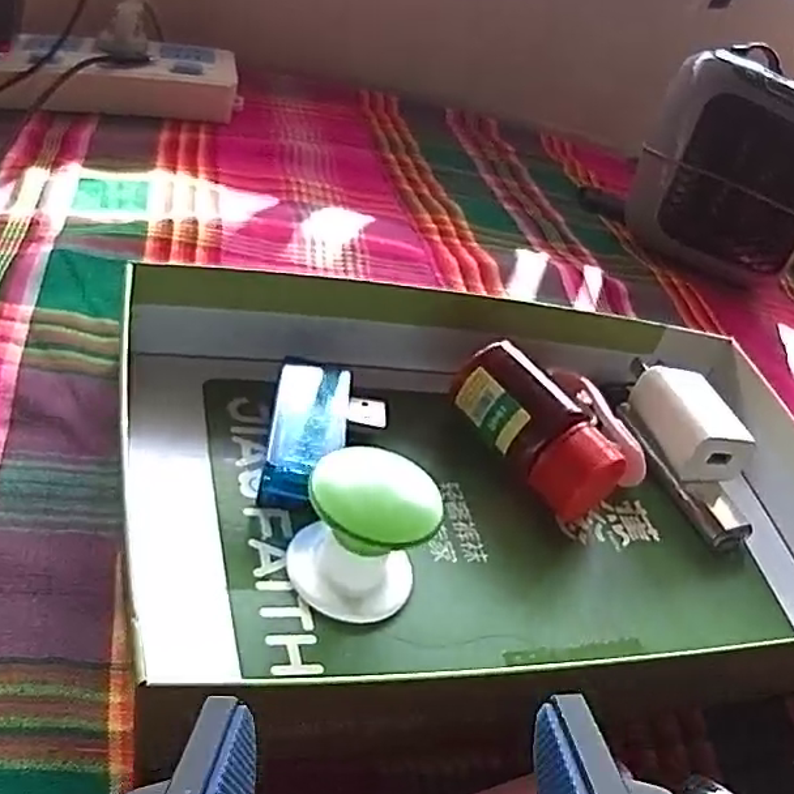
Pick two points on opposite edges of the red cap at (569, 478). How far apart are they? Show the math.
Physical size ≈ 2.7 cm
Endpoints: (545, 501), (611, 441)
Apparent size = sqrt((611 - 545)^2 + (501 - 441)^2) = 89 px
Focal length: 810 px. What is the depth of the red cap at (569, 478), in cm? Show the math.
Depth = focal length * physical size / apparent size = 810 * 2.7 / 89 = 24.6 cm
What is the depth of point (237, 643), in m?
0.19
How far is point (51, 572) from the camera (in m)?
0.19
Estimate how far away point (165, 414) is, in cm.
23.7
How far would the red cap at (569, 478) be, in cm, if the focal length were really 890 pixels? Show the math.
Depth = focal length * physical size / apparent size = 890 * 2.7 / 89 = 27.0 cm
